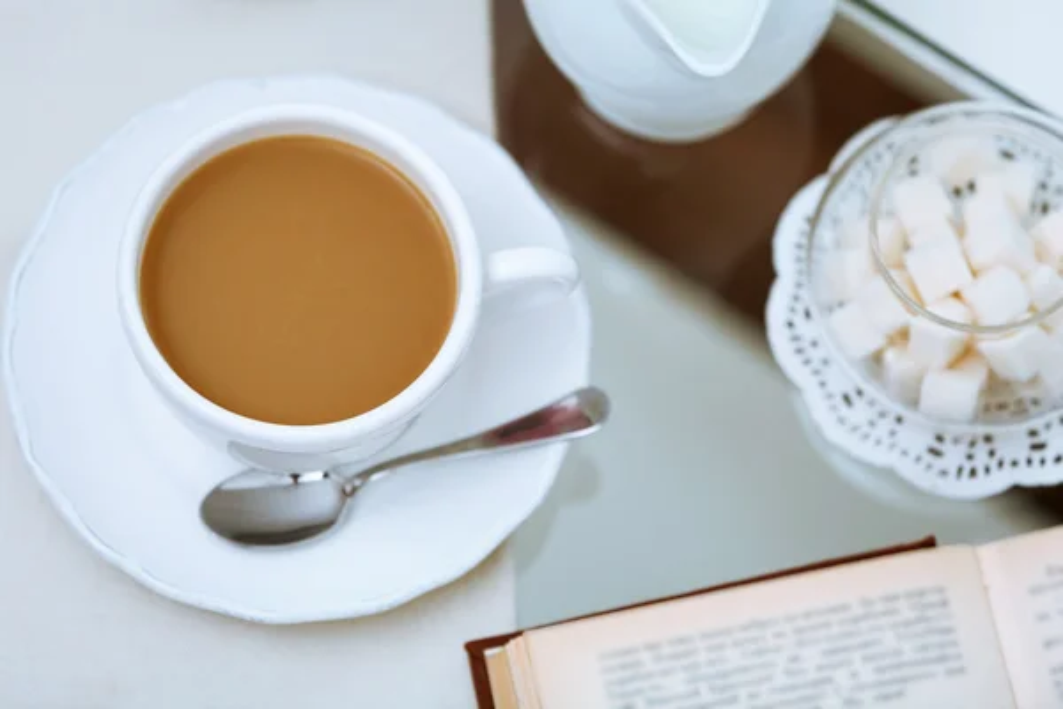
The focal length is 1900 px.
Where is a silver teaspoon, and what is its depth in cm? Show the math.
Location: (332, 490)
Edges: (208, 525), (608, 405)
Size in pixels = √((608 - 208)² + (525 - 405)²) = 418 px
Actual size ≈ 11.5 cm
Depth = focal length × actual size / size in pixels = 1900 × 11.5 / 418 = 52.3 cm
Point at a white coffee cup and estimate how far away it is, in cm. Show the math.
Location: (415, 396)
Edges: (124, 325), (571, 257)
Size in pixels = √((571 - 124)² + (325 - 257)²) = 452 px
Actual size ≈ 11.8 cm
Depth = focal length × actual size / size in pixels = 1900 × 11.8 / 452 = 49.6 cm
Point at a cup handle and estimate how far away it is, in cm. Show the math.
Location: (528, 277)
Edges: (484, 280), (578, 272)
Size in pixels = √((578 - 484)² + (280 - 272)²) = 94 px
Actual size ≈ 2.5 cm
Depth = focal length × actual size / size in pixels = 1900 × 2.5 / 94 = 50.5 cm
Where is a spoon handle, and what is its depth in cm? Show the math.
Location: (511, 433)
Edges: (344, 486), (606, 405)
Size in pixels = √((606 - 344)² + (486 - 405)²) = 274 px
Actual size ≈ 7.7 cm
Depth = focal length × actual size / size in pixels = 1900 × 7.7 / 274 = 53.4 cm
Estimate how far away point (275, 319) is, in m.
0.507
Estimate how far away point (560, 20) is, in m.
0.522
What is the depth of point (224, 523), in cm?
51.7
